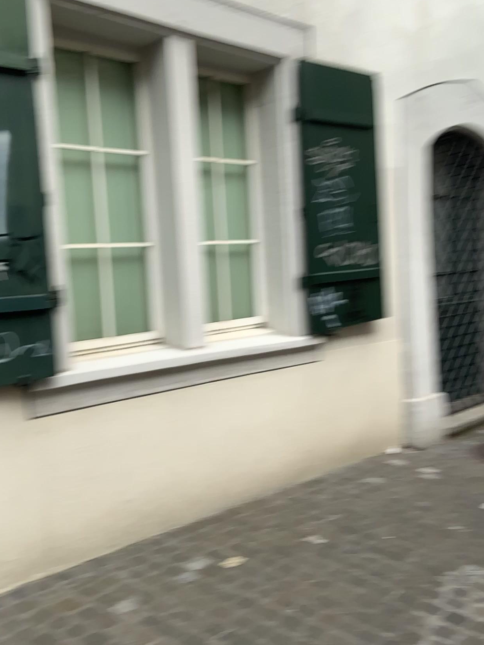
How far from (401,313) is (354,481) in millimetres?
1339

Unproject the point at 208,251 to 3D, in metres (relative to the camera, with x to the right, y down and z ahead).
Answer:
(-0.21, -0.44, 3.92)

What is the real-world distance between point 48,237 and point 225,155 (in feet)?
5.22

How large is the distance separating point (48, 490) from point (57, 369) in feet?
1.75

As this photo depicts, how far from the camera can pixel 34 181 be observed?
2612 millimetres

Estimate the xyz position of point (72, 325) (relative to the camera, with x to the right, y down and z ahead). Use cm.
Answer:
(-88, 2, 327)

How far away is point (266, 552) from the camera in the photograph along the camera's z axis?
300 cm

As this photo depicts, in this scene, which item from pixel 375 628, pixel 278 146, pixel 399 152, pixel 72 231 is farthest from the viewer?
pixel 399 152

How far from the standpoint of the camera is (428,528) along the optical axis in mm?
3271

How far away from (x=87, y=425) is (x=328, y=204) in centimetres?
201

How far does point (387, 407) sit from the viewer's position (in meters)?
4.59

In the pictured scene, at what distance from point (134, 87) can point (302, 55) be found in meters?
1.10

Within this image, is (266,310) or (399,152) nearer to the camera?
(266,310)

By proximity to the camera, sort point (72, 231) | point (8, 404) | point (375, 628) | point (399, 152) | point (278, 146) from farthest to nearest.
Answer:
point (399, 152)
point (278, 146)
point (72, 231)
point (8, 404)
point (375, 628)

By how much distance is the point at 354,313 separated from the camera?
4.14 metres

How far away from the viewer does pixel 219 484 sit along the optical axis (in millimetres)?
3497

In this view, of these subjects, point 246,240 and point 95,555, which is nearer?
point 95,555

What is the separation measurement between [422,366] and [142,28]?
3113 millimetres

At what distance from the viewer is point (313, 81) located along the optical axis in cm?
383

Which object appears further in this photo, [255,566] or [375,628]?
[255,566]

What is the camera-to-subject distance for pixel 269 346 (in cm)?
376

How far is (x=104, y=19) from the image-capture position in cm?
297

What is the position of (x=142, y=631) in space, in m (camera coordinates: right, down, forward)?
(-0.37, 1.14, 2.37)
